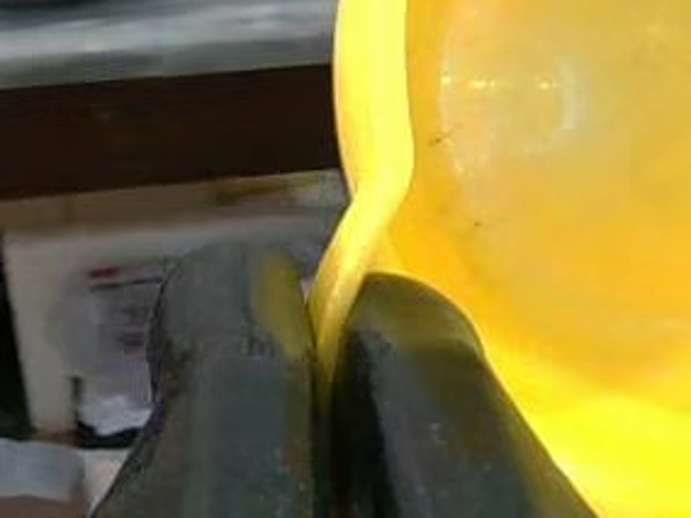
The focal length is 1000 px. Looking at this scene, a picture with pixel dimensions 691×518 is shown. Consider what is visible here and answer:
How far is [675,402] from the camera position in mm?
146

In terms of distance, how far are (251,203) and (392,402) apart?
1.04 metres

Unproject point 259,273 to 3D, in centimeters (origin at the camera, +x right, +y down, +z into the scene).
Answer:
(-0.8, 0.1, 8.7)

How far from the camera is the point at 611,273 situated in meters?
0.15

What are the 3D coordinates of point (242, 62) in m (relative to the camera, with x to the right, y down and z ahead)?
(-0.048, -0.089, 0.441)

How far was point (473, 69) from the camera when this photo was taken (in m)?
0.14

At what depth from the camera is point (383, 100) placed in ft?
0.28

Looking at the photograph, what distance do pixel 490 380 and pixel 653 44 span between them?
91mm

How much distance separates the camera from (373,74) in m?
0.09

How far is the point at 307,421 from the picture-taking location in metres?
0.07

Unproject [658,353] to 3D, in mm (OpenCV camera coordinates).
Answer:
(46, 14, 150)

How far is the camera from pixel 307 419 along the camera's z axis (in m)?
0.07

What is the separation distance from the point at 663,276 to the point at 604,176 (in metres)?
0.02

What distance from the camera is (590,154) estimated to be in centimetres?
14.9

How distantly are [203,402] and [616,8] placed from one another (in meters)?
0.10

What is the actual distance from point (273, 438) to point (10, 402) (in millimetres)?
1189

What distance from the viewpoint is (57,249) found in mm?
1016
